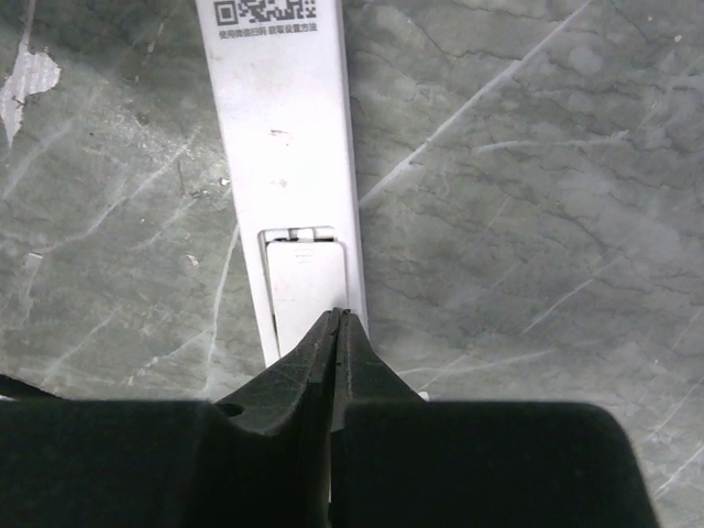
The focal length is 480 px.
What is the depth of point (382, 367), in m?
0.097
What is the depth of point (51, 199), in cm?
16.5
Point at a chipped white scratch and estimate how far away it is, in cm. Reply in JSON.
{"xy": [32, 79], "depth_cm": 14.8}
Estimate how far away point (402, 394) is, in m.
0.083
